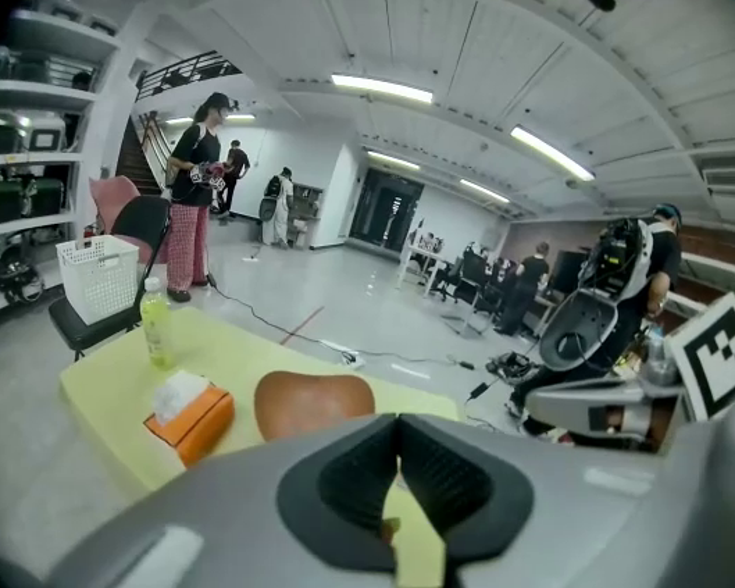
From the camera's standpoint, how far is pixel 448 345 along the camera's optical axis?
192.2 centimetres

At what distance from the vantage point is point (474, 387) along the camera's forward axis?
135.8cm

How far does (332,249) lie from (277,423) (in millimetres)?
4956

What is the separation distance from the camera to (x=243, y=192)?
4252 mm

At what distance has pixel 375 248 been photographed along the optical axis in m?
5.184

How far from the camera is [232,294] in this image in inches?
68.53

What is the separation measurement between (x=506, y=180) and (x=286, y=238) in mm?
4853

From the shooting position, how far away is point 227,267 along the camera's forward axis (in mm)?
2264

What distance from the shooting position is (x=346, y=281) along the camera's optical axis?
9.911 ft

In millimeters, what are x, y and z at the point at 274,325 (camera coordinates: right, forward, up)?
(-685, 1483, -227)

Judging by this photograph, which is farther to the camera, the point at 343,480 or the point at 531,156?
the point at 531,156

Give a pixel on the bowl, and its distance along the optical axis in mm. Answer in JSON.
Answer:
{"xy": [309, 403], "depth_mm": 427}

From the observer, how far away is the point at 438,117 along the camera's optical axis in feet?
7.815

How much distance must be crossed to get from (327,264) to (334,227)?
182.4 centimetres

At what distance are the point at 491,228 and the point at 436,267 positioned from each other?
9.209ft

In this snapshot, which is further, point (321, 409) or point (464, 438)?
point (321, 409)

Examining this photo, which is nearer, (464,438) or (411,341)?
(464,438)

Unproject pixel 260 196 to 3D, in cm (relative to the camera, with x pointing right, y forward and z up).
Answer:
(-237.2, 423.7, 213.4)
